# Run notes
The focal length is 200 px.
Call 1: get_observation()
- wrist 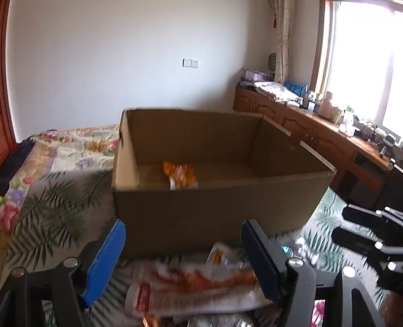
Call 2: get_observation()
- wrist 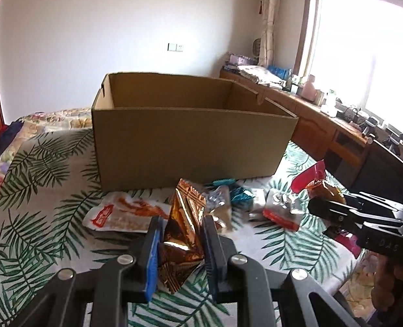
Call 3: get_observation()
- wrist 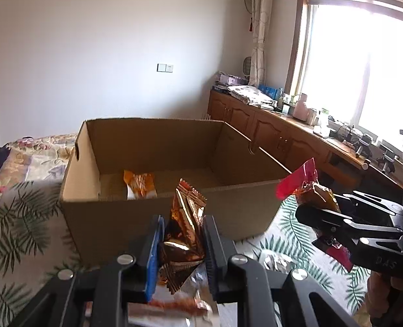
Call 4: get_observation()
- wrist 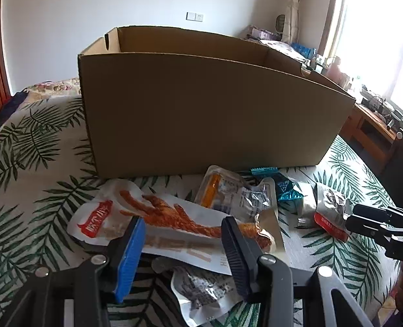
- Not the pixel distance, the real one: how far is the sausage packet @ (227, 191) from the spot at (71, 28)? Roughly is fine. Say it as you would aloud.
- one hundred ninety-seven centimetres
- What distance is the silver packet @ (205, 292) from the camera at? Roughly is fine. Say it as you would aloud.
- eleven centimetres
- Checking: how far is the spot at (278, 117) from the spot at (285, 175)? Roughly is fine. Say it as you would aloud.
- nine centimetres
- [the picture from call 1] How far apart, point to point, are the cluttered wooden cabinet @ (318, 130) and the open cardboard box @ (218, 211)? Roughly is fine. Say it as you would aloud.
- one hundred forty-one centimetres
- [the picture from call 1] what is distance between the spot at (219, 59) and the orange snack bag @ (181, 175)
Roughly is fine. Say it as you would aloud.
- one hundred ninety-seven centimetres
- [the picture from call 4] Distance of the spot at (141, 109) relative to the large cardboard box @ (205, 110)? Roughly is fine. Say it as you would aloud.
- five centimetres
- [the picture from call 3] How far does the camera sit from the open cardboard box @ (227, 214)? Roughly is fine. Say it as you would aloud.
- twenty-five centimetres
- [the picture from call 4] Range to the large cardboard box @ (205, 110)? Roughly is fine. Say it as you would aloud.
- fifteen centimetres
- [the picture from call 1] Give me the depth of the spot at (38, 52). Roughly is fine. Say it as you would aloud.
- one hundred fifteen centimetres
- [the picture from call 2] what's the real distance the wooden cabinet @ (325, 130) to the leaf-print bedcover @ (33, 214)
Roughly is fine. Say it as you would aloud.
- one hundred fifty-one centimetres
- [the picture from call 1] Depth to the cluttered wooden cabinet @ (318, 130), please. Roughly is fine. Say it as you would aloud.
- one hundred twenty-nine centimetres
